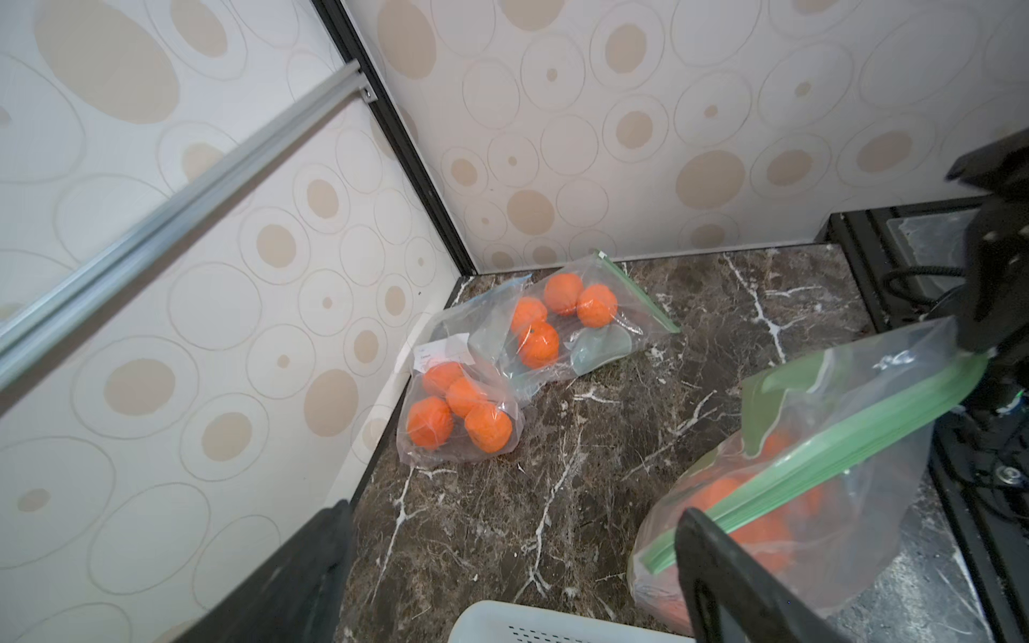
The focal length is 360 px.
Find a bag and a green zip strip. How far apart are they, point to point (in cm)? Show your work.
Bag: at (587, 318), depth ≈ 61.4 cm
Green zip strip: at (859, 436), depth ≈ 19.7 cm
Difference in the image plane ≈ 8.7 cm
Depth difference = 61.4 − 19.7 = 41.7 cm
Straight-line distance = √(difference in the image plane² + depth difference²) = √(8.7² + 41.7²) = 42.6 cm
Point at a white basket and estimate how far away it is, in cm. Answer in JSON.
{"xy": [491, 621], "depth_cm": 33.2}
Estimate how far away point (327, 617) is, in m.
0.085
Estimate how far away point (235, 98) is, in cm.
47.2
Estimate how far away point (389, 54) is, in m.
0.626
